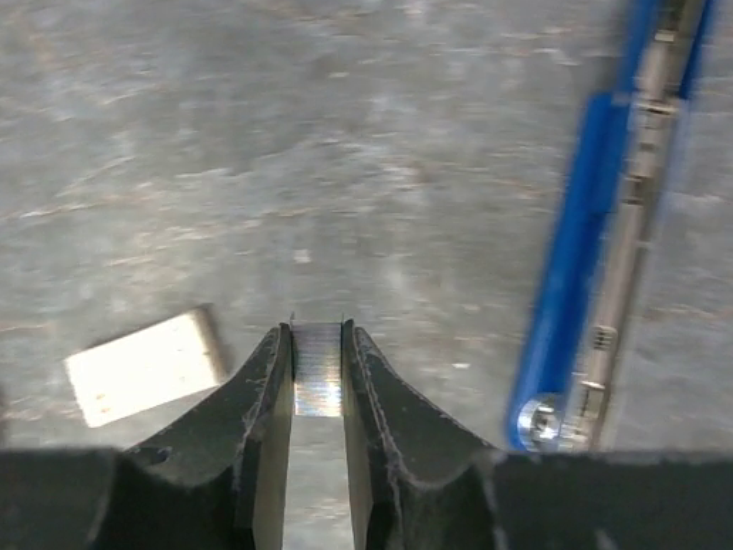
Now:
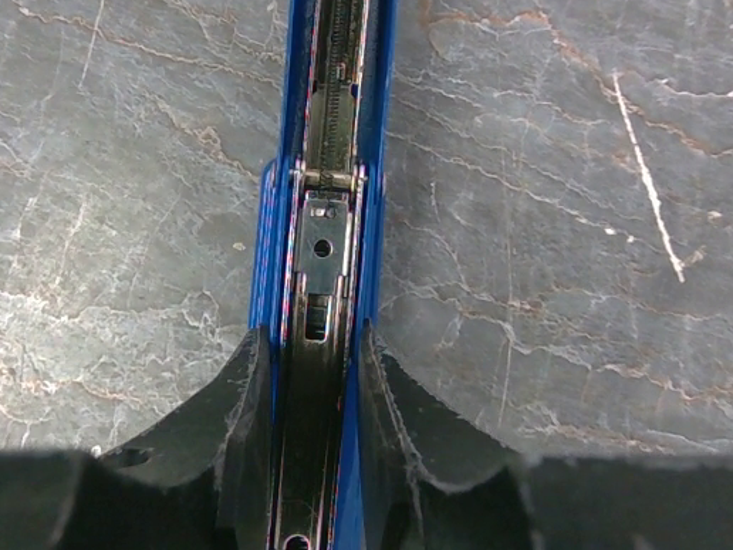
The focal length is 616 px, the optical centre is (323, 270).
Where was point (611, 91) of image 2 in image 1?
out of view
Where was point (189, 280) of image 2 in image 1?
[316, 113]
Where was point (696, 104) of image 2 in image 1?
out of view
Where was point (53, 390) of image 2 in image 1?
[257, 225]
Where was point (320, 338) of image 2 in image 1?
moved
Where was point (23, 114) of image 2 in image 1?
[156, 47]
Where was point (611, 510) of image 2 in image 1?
on the gripper
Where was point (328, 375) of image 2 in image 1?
on the gripper
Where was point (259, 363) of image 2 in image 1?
on the gripper
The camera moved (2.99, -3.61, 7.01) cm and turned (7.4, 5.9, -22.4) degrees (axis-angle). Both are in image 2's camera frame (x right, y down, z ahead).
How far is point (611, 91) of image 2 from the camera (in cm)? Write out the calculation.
Same point in image 1: out of view, so can't triangulate
Depth by eye ≈ 19.2 cm
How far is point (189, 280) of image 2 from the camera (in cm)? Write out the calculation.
Same point in image 1: (316, 113)
Lens distortion: small
With the camera's turn undone = (316, 113) rotated by (-7.4, -5.9, 22.4) degrees = (299, 190)
Shift in x = 299 − 189 = 110 px
Pixels from centre = 299 − 323 = -24 px
Depth = (focal length × move right − pixels from centre × move ahead) ÷ shift = (616 × 2.99 − (-24) × 7.01) ÷ 110 = (1841.84 − (-168.24)) ÷ 110 = 2010.08 ÷ 110 = 18.3 cm
